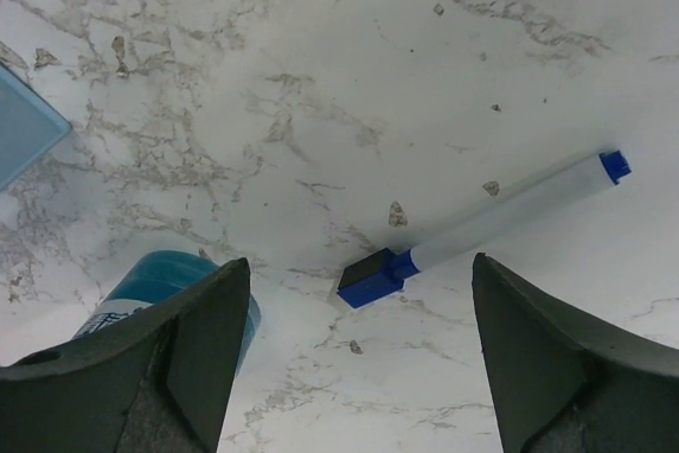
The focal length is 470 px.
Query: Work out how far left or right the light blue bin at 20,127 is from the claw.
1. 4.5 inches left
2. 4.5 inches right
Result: 1
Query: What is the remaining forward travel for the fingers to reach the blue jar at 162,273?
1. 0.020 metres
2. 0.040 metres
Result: 1
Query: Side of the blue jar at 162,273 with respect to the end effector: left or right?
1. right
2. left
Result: 2
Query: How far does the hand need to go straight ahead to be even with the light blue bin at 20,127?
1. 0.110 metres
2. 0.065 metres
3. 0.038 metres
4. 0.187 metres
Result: 3
